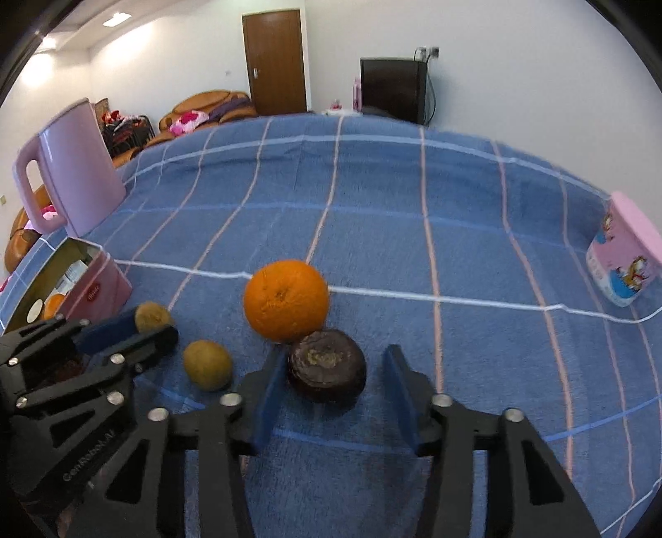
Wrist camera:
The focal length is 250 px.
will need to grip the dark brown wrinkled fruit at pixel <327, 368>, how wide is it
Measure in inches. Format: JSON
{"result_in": 1.3}

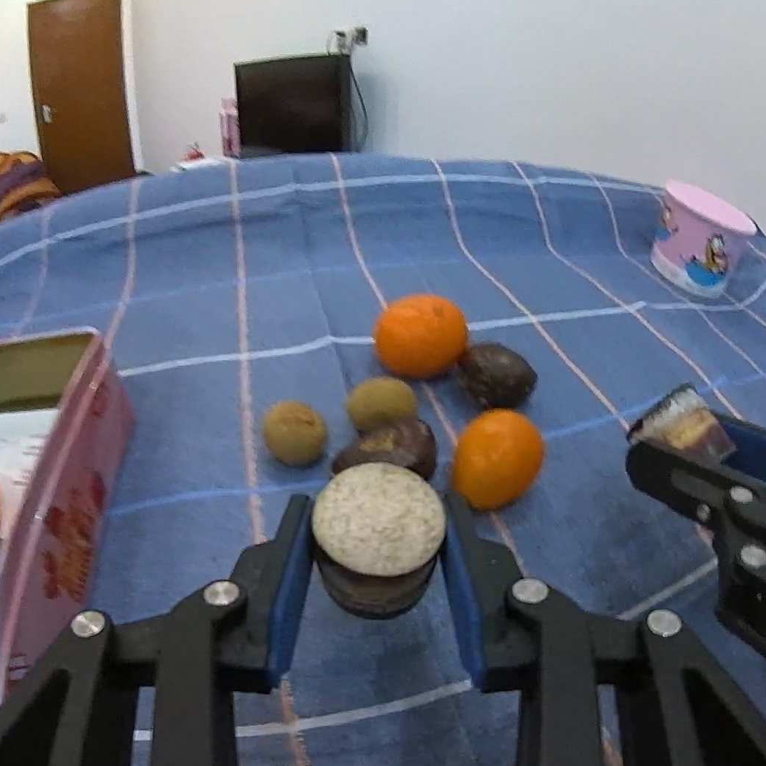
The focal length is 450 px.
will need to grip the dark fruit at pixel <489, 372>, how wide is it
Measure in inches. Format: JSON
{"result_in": 1.4}

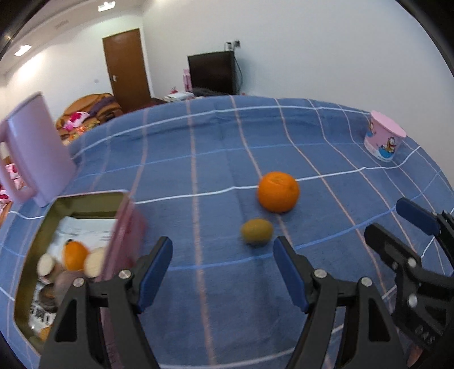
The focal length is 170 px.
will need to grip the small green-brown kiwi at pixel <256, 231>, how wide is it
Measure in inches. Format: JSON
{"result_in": 1.1}

